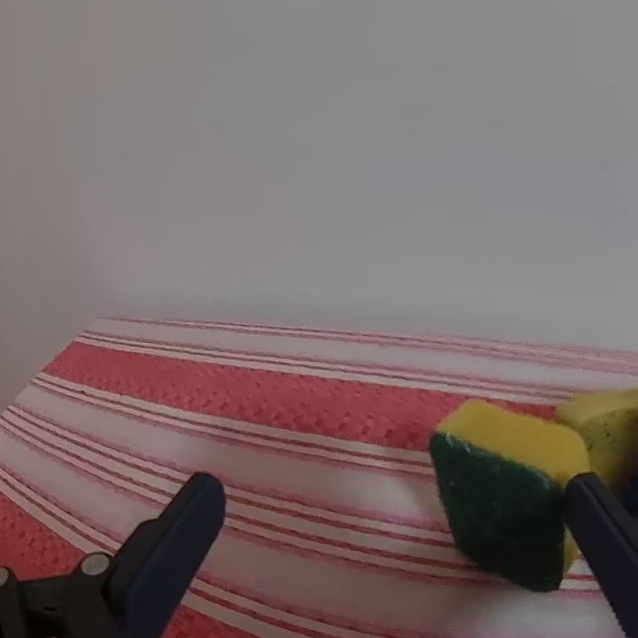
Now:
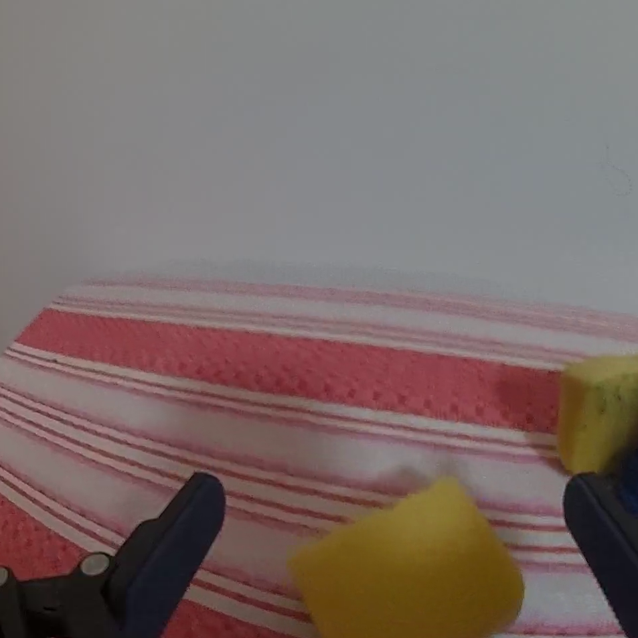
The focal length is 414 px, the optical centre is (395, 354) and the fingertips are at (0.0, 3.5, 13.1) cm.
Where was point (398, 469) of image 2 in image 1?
[407, 501]
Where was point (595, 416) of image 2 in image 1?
[585, 452]
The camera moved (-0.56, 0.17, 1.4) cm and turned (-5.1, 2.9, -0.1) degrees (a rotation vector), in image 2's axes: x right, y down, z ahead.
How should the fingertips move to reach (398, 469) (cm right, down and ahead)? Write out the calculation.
Match in image 1: (407, 501)
Lens distortion: small
Without the rotation = (407, 501) rotated by (5.1, -2.9, 0.1) degrees = (386, 461)
Shift in x = 386 − 398 = -12 px
Pixels from centre = 386 − 395 = -9 px
Depth = (focal length × move right − pixels from centre × move ahead) / shift = (414 × (-0.56) − (-9) × 1.4) / (-12) = (-231.84 − (-12.6)) / (-12) = -219.24 / (-12) = 18.3 cm
Right of the camera = (x − centre x) × depth / focal length = (398 − 395) × 18.3 / 414 = 0.1 cm
Down from the camera = (y − centre y) × depth / focal length = (469 − 354) × 18.3 / 414 = 5.1 cm
From the fingertips = (right, down, depth) − fingertips = (0.1, 5.1, 18.3) − (0.0, 3.5, 13.1) = (0.1, 1.6, 5.2) cm
If I closed now, would that point be between the fingertips? no
